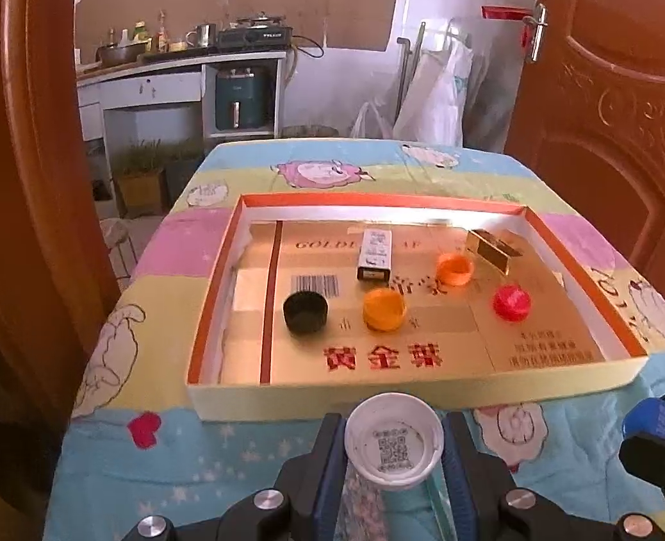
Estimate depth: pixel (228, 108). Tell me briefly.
1638 millimeters from the camera.
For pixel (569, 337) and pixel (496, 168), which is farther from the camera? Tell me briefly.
Pixel (496, 168) is more distant.
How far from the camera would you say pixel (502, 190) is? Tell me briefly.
Estimated at 506 millimeters.
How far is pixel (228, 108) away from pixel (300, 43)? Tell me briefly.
I get 542 millimeters.
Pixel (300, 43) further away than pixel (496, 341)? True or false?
True.
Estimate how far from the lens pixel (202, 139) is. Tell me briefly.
Somewhere near 1809 millimeters.
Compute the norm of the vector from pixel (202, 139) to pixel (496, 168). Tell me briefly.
Just about 1600 millimeters.
